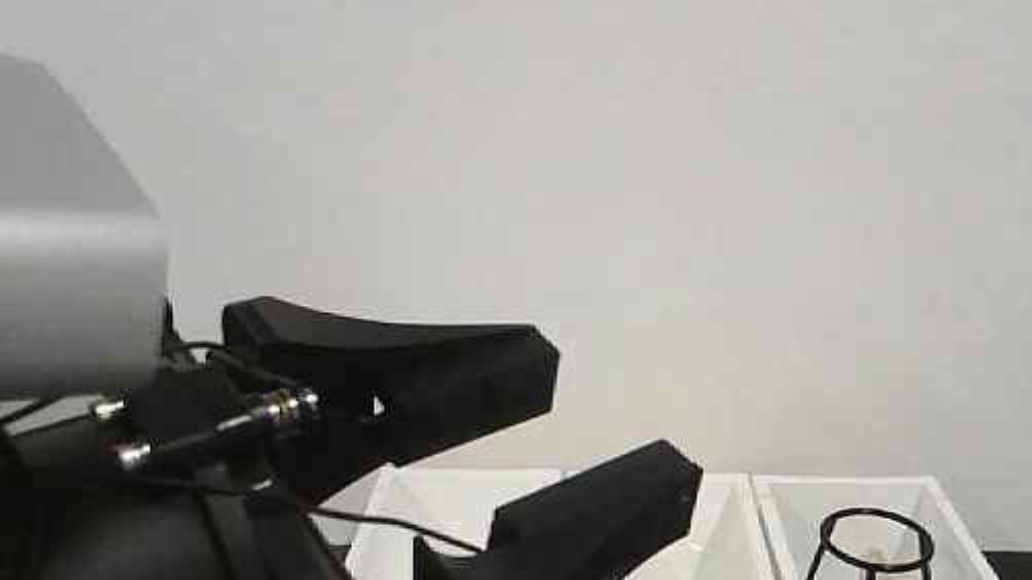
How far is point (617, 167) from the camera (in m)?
0.817
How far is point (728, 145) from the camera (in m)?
0.808
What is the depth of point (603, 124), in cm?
80.5
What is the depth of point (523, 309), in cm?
86.6
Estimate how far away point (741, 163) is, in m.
0.815
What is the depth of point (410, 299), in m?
0.861
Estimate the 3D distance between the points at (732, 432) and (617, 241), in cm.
20.3
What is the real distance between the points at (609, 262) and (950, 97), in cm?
29.8
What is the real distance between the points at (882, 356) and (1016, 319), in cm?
11.7
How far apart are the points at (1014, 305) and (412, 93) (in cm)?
53.1
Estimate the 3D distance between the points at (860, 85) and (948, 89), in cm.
7.0
